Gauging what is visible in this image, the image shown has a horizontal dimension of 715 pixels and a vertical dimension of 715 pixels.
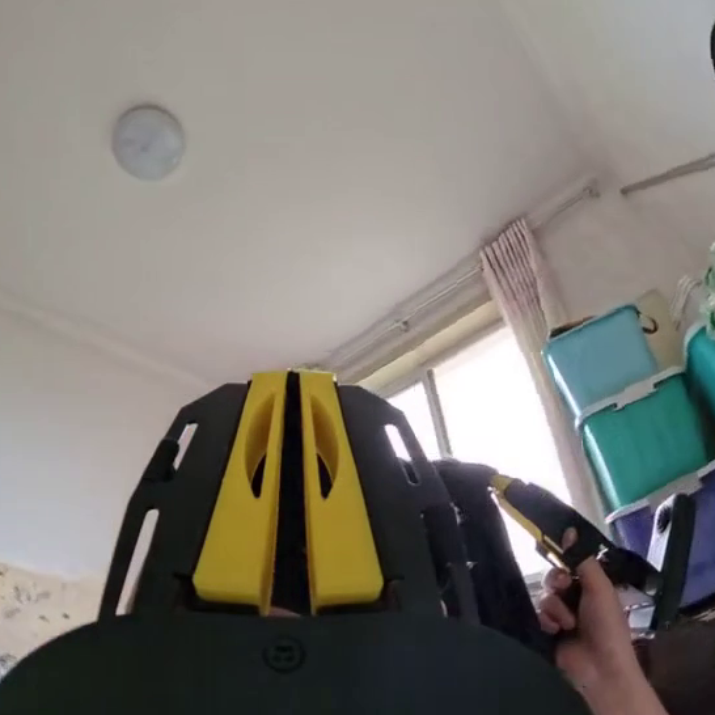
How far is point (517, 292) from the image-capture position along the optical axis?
2.363 metres

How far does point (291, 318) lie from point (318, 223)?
3.039 feet

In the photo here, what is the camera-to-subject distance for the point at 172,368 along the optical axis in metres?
3.201

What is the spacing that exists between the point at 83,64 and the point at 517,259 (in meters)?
2.888

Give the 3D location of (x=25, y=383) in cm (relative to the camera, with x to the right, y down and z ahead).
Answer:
(-251.1, 19.0, 204.4)

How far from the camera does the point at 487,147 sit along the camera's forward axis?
2.031 m

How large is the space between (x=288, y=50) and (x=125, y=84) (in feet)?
2.745

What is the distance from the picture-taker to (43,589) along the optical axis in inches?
58.45

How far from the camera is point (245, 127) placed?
5.446 feet

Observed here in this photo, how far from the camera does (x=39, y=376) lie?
7.088ft

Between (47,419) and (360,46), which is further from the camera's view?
(47,419)

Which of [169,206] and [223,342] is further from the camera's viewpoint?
[223,342]

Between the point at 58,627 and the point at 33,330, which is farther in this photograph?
the point at 33,330

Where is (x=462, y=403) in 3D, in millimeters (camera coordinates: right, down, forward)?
(786, 337, 2672)

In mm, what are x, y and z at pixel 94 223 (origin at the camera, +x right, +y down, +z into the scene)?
(-1625, -873, 1833)

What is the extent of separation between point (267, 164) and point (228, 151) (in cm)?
23.5

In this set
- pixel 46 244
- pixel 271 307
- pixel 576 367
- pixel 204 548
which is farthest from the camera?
pixel 271 307

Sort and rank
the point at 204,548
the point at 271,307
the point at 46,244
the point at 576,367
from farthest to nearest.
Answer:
1. the point at 271,307
2. the point at 46,244
3. the point at 576,367
4. the point at 204,548

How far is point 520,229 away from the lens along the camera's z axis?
8.241 feet

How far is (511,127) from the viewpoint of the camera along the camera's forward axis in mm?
1930

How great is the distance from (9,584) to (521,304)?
12.450 ft

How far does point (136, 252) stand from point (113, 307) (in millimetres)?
619

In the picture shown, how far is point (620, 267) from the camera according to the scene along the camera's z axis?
214.6 centimetres
